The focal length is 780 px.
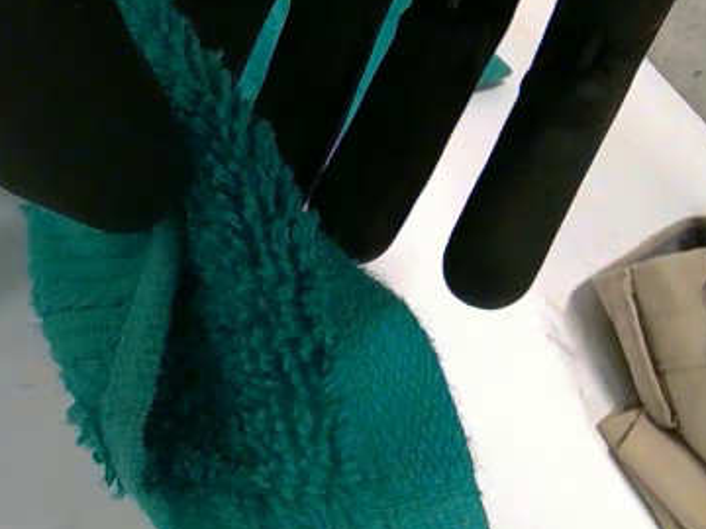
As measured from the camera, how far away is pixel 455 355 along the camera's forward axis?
25.5 cm

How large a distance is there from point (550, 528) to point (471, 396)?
45 millimetres

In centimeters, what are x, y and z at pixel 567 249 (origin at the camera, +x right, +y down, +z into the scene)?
(9.1, -0.6, 34.4)

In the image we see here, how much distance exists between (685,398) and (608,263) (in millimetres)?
101

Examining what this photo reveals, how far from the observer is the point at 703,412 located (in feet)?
0.880

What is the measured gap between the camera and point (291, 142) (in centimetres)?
13.7

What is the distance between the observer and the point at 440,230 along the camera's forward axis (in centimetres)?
28.9

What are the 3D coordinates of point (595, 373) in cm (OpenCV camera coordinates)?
(9.0, 4.1, 30.2)

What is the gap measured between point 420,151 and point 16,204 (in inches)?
3.87

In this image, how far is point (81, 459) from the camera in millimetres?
153

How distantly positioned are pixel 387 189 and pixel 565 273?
213mm

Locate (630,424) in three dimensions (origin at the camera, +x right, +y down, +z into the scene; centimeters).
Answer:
(9.6, 5.6, 28.2)

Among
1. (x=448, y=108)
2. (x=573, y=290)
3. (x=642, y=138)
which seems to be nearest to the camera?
(x=448, y=108)

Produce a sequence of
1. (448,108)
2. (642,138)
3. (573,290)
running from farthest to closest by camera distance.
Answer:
(642,138) > (573,290) > (448,108)

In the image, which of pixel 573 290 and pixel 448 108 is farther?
pixel 573 290

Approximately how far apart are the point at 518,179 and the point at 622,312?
178mm

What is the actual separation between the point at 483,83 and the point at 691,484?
20.2 cm

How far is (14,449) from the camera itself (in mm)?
145

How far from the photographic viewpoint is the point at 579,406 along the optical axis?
0.284m

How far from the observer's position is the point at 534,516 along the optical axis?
238 millimetres

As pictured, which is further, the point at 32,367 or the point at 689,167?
the point at 689,167

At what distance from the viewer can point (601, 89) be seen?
0.408ft

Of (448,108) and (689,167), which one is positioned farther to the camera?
(689,167)
